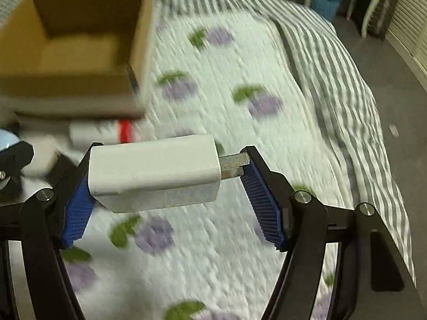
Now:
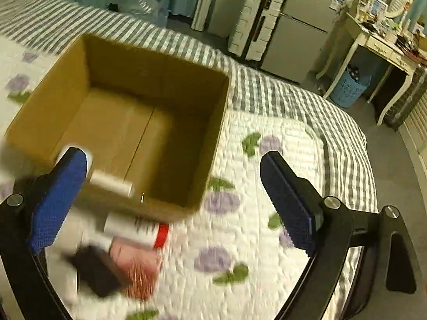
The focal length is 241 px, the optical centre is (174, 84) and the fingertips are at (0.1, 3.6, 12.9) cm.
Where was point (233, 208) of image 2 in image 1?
[191, 91]
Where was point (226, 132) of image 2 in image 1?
[172, 33]
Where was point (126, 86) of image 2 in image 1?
[76, 24]
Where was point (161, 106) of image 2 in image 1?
[108, 29]
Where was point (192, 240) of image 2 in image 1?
[158, 132]
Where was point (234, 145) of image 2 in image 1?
[182, 42]
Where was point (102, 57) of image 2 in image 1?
[48, 4]
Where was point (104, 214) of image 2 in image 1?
[68, 126]
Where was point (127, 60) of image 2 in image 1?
out of view
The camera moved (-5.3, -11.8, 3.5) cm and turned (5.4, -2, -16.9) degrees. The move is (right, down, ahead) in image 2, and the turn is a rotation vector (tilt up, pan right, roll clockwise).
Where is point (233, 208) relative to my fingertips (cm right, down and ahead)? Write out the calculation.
In image 1: (191, 91)
Lens distortion: too large to triangulate
Depth by eye ≈ 28.6 cm
Right of the camera ≈ 8.0 cm
Down from the camera ≈ 16.7 cm
Offset = (right, down, depth) - fingertips = (8.0, 16.7, 28.6) - (0.1, 3.6, 12.9) = (7.9, 13.1, 15.7) cm
Would the fingertips close on that exact spot? no
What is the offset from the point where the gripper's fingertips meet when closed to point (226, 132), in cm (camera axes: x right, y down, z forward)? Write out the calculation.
In image 1: (172, 33)
Lens distortion: small
With the camera's turn undone = (172, 33) rotated by (-5.4, 2, 16.9) degrees = (192, 59)
Parallax in y = 59 - 132 = -73 px
Pixels from centre = 59 - 84 = -25 px
Depth = (focal length × move down - pixels from centre × move ahead) / parallax = (241 × (-11.8) - (-25) × 3.5) / (-73) = (-2843.8 - (-87.5)) / (-73) = -2756.3 / (-73) = 37.8 cm
Right of the camera ≈ 8.5 cm
Down from the camera ≈ 7.7 cm
Offset = (right, down, depth) - fingertips = (8.5, 7.7, 37.8) - (0.1, 3.6, 12.9) = (8.4, 4.1, 24.9) cm
Would the fingertips close on that exact spot? no
